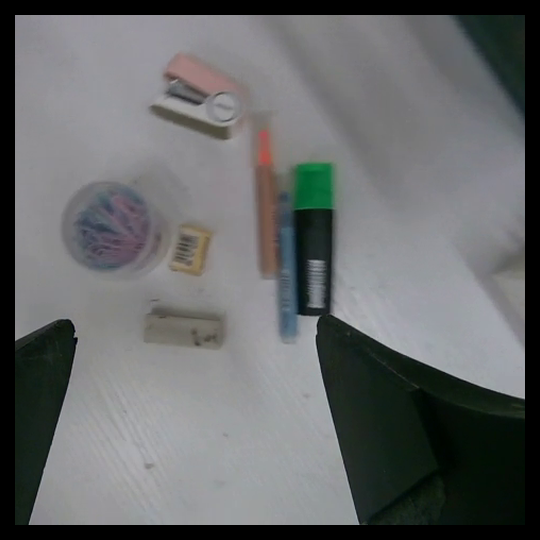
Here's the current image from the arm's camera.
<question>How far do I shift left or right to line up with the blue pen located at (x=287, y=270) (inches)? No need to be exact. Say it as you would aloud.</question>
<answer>two inches to the right</answer>
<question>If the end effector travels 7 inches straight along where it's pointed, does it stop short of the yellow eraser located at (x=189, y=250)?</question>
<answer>no</answer>
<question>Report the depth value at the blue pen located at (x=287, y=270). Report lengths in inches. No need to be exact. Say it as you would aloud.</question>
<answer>eleven inches</answer>
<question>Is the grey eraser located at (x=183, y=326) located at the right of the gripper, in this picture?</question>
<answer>no</answer>
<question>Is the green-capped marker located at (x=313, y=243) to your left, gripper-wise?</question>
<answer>no</answer>
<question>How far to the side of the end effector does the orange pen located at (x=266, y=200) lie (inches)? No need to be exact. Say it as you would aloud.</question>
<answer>two inches to the right</answer>
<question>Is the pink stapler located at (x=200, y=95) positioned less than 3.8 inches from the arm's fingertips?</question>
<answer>no</answer>
